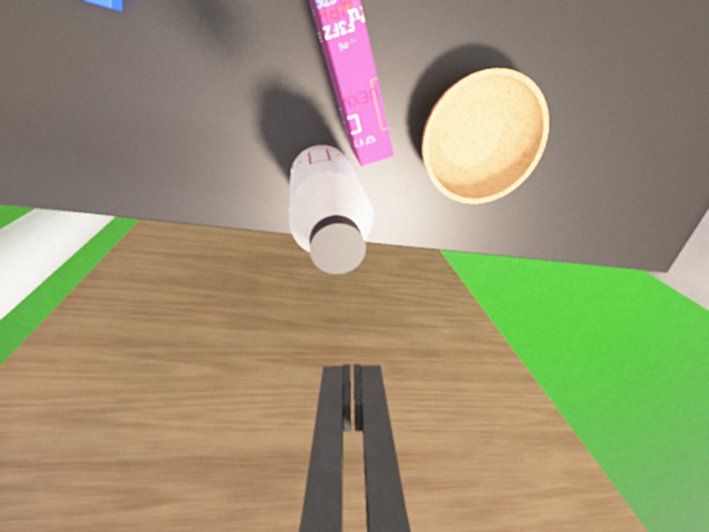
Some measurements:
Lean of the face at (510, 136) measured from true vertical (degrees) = 51
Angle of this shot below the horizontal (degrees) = 60
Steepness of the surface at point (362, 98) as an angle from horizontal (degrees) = 0
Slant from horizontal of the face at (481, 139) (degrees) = 0
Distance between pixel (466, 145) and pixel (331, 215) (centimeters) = 17.2
